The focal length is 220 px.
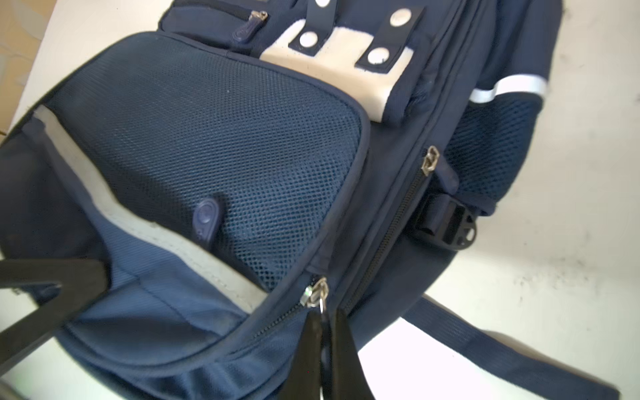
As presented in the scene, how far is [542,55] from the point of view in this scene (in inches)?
6.32

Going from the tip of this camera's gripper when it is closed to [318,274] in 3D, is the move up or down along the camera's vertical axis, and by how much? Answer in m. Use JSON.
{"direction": "up", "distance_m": 0.019}

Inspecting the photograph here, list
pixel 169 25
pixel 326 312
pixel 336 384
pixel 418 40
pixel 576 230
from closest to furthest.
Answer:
pixel 336 384, pixel 326 312, pixel 418 40, pixel 576 230, pixel 169 25

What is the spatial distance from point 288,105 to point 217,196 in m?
0.06

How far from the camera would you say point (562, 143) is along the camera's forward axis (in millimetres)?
188

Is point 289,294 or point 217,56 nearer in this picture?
point 289,294

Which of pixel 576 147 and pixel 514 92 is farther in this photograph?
pixel 576 147

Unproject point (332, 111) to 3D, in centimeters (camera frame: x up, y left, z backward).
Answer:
(4.3, -0.6, -12.2)

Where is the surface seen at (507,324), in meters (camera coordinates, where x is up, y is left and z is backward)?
(-0.094, -0.147, -0.178)

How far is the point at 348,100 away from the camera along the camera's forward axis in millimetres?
122

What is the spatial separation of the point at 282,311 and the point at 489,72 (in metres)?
0.20

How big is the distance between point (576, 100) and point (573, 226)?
0.329 ft

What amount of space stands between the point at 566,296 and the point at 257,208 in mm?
237

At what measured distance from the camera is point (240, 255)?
3.92 inches

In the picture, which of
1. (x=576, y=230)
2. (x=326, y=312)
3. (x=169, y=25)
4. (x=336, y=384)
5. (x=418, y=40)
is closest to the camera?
(x=336, y=384)

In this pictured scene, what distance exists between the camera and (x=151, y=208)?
11.2cm

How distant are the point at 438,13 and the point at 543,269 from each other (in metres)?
0.20

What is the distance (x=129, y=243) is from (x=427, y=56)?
7.51 inches

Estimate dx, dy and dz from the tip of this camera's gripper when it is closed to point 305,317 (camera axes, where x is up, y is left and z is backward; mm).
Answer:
(2, 8, -2)

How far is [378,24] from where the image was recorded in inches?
6.24

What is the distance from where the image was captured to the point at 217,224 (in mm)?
103

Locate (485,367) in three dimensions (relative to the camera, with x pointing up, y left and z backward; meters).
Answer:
(-0.123, -0.126, -0.173)

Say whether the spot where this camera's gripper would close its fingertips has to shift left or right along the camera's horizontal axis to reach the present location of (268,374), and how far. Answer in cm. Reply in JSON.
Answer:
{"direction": "left", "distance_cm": 2.6}

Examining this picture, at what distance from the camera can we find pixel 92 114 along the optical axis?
0.16 meters

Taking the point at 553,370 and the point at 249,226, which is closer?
the point at 249,226

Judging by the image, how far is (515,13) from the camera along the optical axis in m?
0.17

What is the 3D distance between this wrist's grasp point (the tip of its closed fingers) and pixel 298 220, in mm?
43
